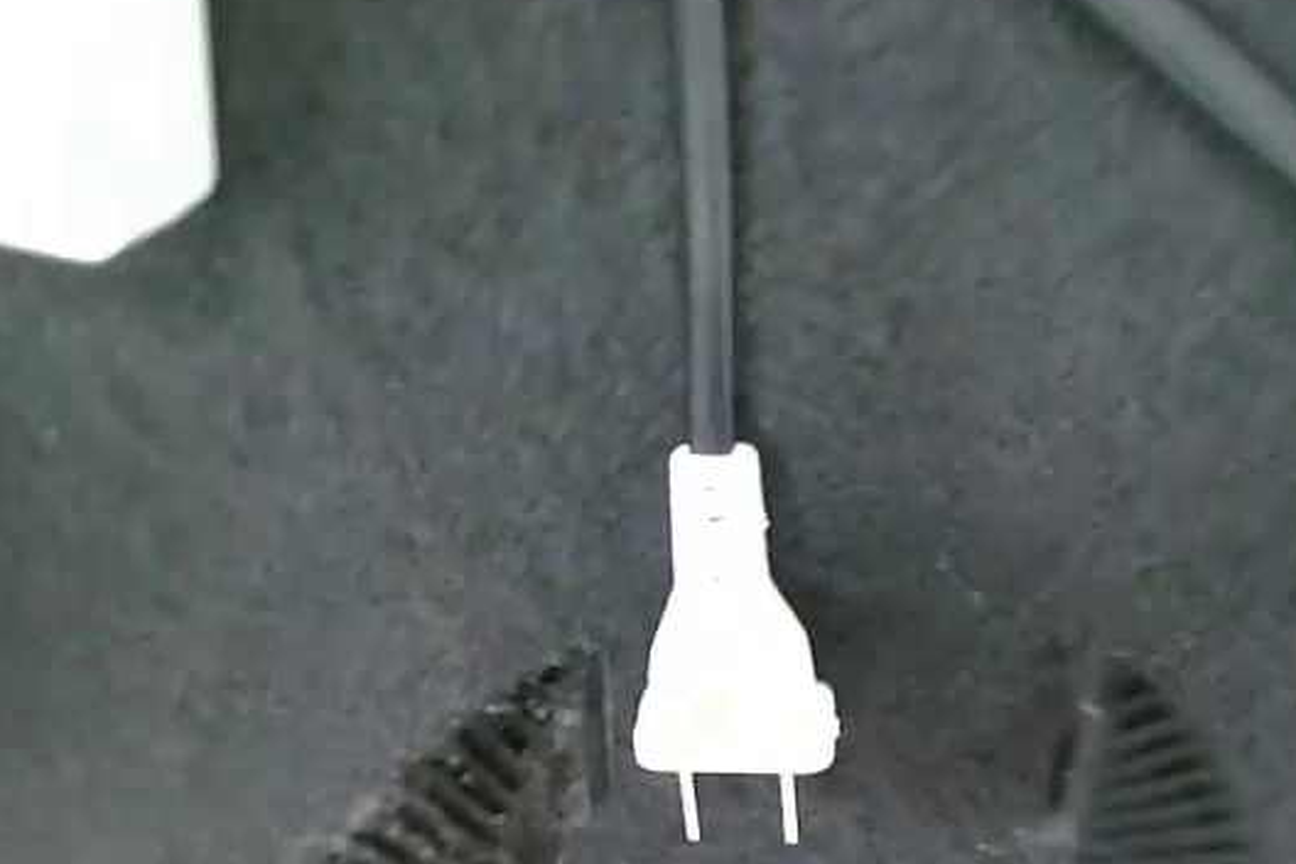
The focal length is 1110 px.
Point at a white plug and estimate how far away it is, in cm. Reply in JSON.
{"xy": [735, 700], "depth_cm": 12.3}
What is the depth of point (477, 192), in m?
0.110
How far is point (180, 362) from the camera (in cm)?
12.3
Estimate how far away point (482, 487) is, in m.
0.128
